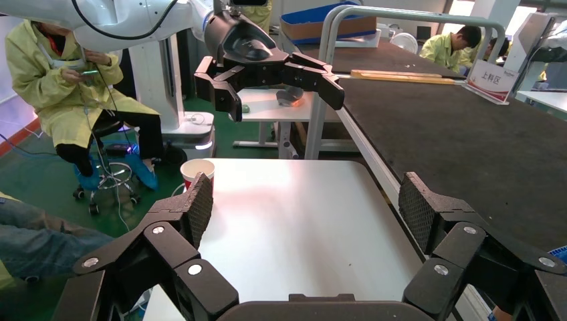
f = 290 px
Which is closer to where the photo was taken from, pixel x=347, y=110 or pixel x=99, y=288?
pixel x=99, y=288
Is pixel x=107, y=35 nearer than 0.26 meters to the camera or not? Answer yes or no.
no
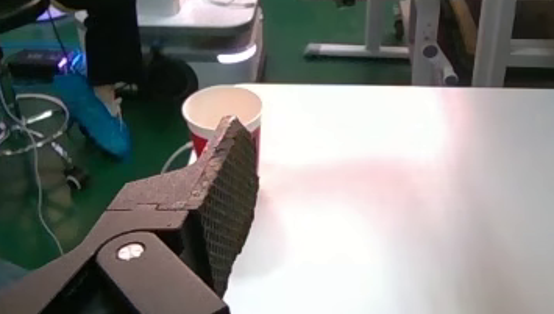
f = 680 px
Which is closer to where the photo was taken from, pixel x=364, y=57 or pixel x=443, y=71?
pixel x=443, y=71
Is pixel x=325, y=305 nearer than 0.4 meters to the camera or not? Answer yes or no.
no
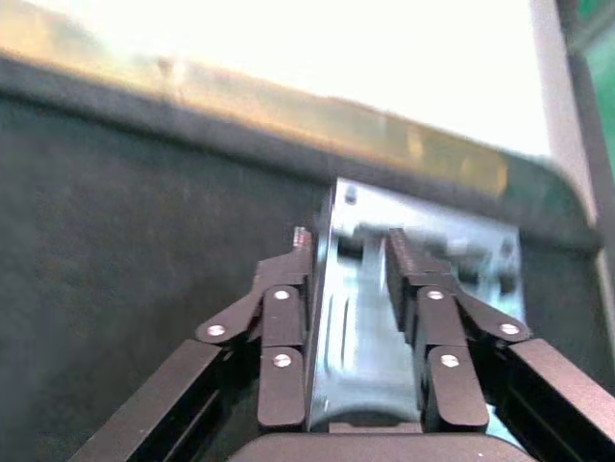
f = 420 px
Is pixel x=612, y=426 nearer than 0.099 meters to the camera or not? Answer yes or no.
yes
